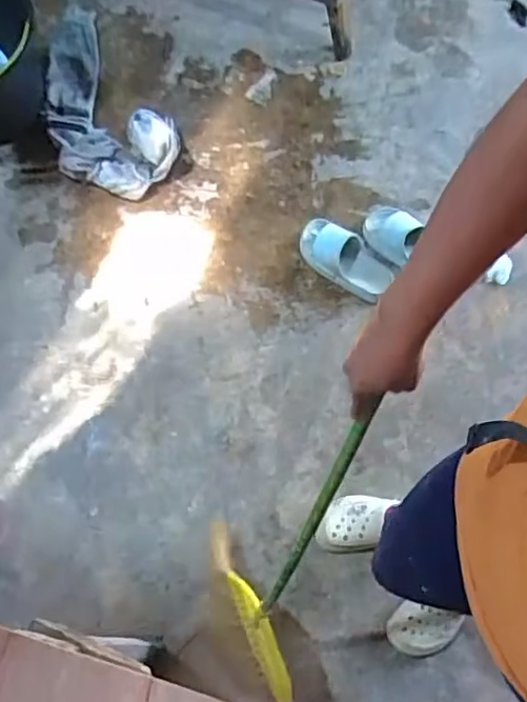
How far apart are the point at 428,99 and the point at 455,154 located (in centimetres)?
15.7

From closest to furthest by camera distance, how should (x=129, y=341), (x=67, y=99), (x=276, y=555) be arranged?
(x=276, y=555)
(x=129, y=341)
(x=67, y=99)

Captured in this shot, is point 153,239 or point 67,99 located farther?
point 67,99

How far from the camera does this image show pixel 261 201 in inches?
66.19

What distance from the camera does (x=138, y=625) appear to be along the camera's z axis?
1.344 metres

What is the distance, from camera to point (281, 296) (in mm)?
1585

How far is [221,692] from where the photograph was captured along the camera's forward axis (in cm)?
123.5

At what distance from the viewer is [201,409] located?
4.813ft

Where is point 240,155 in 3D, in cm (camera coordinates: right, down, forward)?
(-5.1, -48.6, 173.5)

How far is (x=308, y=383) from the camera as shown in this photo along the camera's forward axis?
146.3cm

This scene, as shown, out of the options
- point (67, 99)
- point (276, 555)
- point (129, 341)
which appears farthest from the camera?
point (67, 99)

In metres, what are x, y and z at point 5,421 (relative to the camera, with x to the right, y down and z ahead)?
(-0.562, 0.162, 1.502)

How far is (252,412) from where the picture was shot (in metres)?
1.474

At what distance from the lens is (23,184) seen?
5.796 feet

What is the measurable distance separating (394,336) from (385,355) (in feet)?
0.068

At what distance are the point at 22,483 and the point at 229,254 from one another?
69.9 centimetres

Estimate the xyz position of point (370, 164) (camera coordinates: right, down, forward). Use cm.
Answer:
(27.6, -46.0, 169.7)

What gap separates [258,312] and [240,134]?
504 mm

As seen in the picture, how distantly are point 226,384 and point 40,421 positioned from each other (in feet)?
1.369

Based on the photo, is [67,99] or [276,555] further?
[67,99]

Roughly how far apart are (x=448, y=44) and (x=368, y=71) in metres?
0.227

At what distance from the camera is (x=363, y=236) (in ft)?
5.159
